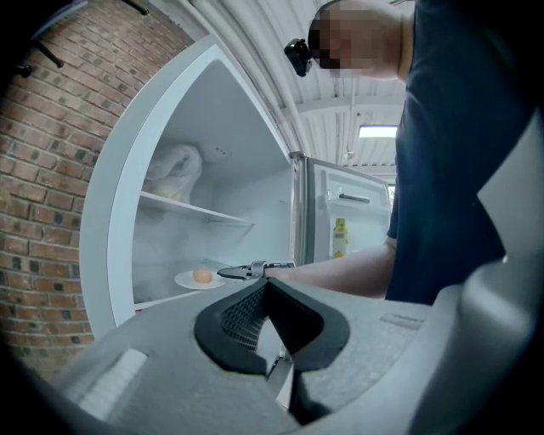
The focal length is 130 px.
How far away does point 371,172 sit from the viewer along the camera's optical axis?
97.16 inches

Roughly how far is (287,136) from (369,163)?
218.7cm

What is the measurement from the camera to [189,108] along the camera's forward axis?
8.07 inches

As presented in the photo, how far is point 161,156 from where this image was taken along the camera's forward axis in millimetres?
267

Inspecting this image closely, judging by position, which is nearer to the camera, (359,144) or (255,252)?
(255,252)

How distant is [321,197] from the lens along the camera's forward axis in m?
0.432

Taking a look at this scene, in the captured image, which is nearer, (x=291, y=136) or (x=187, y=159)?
(x=187, y=159)

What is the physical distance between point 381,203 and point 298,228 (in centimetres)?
43.8

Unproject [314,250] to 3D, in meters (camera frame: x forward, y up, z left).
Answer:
(0.405, -0.112, -0.144)

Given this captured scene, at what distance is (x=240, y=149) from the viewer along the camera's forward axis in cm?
37.3

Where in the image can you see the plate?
(189, 279)

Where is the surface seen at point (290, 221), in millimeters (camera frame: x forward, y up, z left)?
(451, -18, -67)

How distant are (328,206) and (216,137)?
1.335 ft

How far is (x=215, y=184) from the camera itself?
0.608m

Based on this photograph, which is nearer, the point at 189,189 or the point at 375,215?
the point at 189,189

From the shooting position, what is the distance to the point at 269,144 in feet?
1.154

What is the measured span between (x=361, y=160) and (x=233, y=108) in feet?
10.388

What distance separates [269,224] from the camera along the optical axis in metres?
0.482
